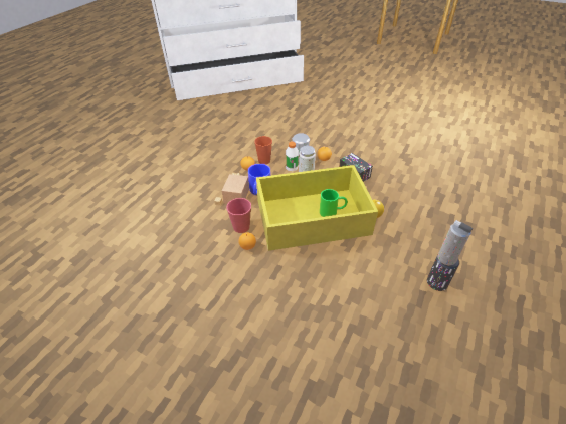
What's the camera's distance to the box at (359, 164)? Roughly is fine.

156 cm

depth from camera for the can at (452, 245)
Roughly is fine.

106 cm

Given the point at (3, 248) and the point at (479, 120), return the one closer to the camera.

The point at (3, 248)

I'd like the distance from the camera to the cup at (263, 149). Roughly is fine.

160 cm

Tell me the distance from the viewpoint to the point at (349, 175). Roughly is fine.

148 cm

